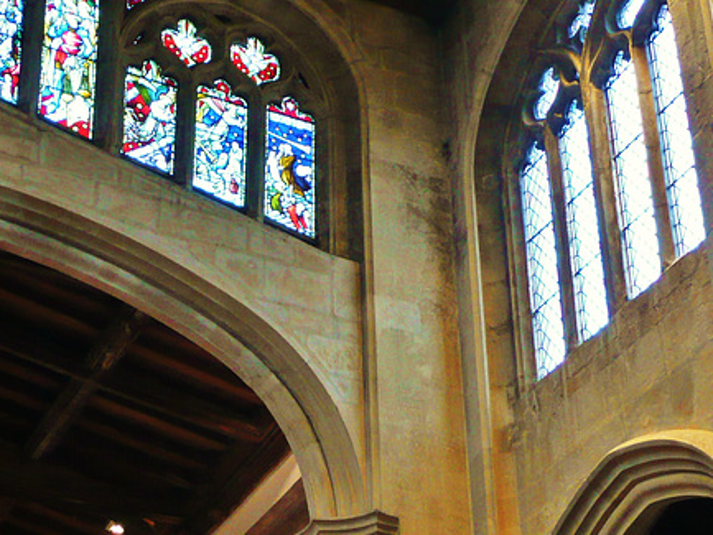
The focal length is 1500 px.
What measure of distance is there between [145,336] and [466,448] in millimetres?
3260

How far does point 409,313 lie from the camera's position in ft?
29.9

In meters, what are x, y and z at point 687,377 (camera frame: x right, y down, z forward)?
(1.60, 0.53, 7.26)

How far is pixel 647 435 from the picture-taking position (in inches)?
292

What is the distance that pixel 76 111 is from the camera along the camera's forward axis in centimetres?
901

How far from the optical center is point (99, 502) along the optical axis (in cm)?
1242

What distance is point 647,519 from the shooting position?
7.55m

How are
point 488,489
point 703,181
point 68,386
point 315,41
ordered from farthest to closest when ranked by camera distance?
point 68,386
point 315,41
point 488,489
point 703,181

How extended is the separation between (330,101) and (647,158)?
8.82 ft

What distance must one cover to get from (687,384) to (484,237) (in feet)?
7.88

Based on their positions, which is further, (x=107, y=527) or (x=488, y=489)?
(x=107, y=527)

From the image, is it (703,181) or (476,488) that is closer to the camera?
(703,181)

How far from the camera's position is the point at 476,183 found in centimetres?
952

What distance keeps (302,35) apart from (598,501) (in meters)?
3.94

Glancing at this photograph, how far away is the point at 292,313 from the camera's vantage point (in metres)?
8.89

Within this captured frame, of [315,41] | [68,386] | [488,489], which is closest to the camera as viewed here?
[488,489]

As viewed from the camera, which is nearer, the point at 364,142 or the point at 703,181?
the point at 703,181

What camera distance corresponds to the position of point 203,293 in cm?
868

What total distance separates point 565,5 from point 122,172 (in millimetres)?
2855

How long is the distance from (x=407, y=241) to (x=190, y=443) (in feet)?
12.7

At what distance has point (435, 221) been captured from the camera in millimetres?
9587

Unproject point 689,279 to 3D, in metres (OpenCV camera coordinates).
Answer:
(1.63, 0.06, 7.38)

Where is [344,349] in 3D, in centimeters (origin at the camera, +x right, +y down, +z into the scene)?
(-7, 49, 894)
